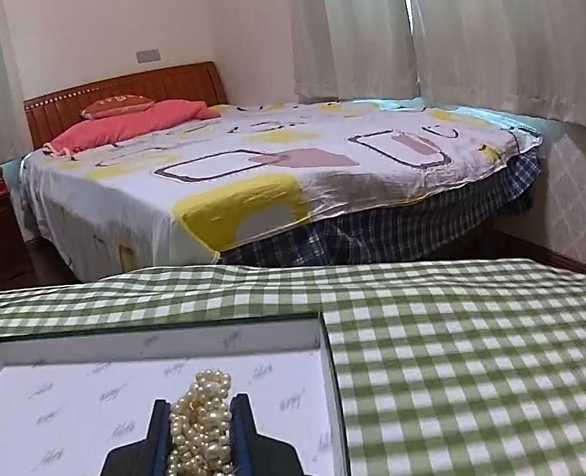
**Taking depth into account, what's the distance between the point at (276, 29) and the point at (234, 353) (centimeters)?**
Approximately 231 cm.

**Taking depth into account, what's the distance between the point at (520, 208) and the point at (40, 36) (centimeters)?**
Approximately 267 cm.

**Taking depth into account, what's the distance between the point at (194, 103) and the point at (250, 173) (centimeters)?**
Approximately 173 cm.

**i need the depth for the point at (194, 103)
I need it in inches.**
Approximately 87 in.

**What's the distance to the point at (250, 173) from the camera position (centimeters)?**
Approximately 68 cm.

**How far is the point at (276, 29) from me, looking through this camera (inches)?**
Approximately 87 in.

